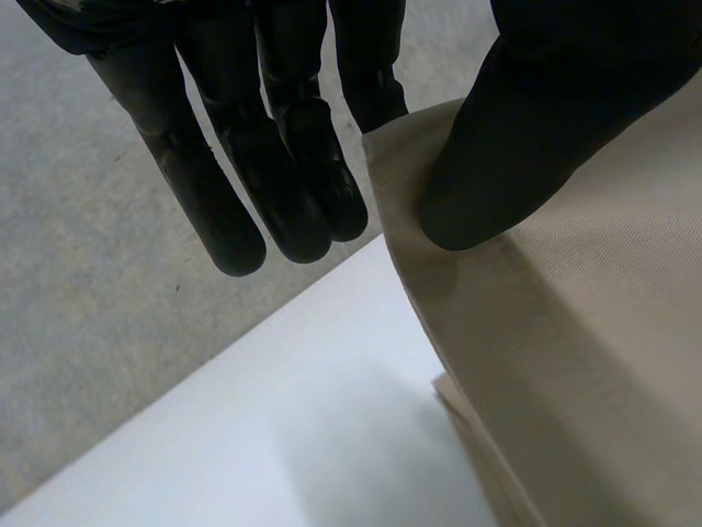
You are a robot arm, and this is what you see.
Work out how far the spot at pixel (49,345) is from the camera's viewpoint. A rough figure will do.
49 cm
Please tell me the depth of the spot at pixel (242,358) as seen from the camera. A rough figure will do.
50 cm
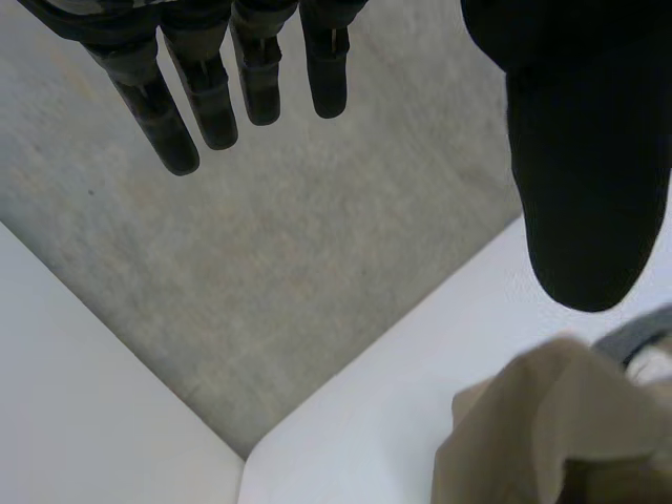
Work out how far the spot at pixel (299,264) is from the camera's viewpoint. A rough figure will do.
66 cm
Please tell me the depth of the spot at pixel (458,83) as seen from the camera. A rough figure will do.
65 cm
